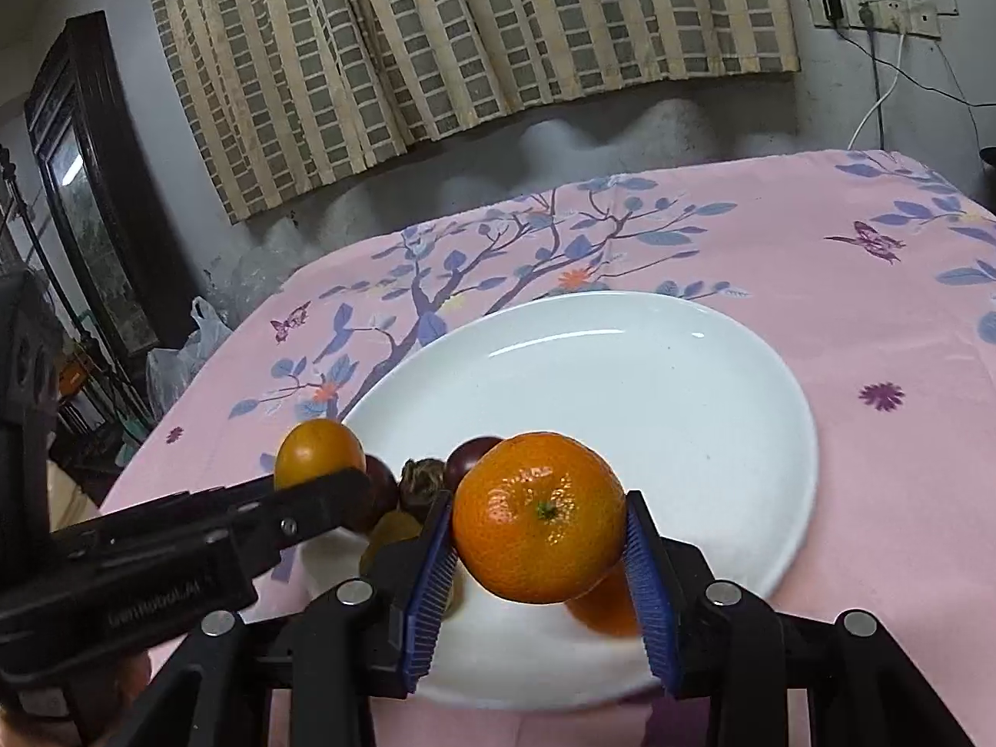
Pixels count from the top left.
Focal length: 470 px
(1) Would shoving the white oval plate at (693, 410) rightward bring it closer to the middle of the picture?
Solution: No.
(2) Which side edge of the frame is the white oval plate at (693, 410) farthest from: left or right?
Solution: Left.
